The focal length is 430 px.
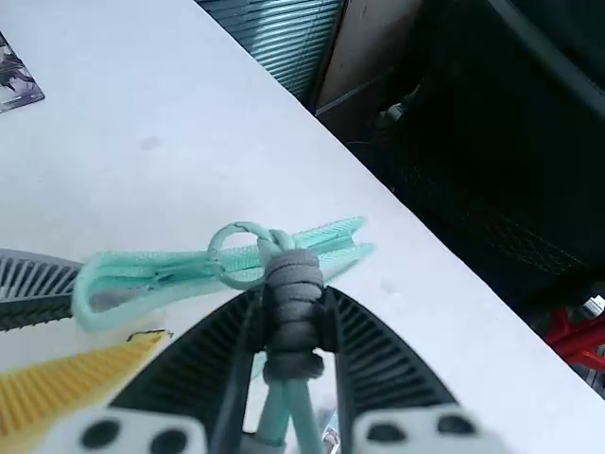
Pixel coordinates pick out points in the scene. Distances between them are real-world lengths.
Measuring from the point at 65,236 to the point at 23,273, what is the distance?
216 millimetres

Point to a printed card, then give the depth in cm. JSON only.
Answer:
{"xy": [14, 81], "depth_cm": 43.6}

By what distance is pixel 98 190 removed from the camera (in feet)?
1.34

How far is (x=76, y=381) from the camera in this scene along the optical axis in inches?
6.38

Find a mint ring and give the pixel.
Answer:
[233,254]

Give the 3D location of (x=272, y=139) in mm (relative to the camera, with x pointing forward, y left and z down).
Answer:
(527, 30, -101)

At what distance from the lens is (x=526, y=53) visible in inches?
20.07

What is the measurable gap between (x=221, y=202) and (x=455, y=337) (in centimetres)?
28.7

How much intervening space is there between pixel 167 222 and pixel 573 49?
1.647ft

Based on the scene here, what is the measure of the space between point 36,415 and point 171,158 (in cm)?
34.3

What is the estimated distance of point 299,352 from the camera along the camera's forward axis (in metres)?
0.12

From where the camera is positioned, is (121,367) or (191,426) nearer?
(191,426)

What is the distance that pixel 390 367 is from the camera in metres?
0.10

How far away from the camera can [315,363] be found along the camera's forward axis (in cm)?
12.2

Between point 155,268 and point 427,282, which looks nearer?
point 155,268

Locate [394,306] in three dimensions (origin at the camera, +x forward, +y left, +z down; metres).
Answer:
(0.454, -0.103, 0.090)

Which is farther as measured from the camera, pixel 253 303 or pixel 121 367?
pixel 121 367

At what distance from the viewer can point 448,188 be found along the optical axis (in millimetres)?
705

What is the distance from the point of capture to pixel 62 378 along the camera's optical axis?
0.527 ft
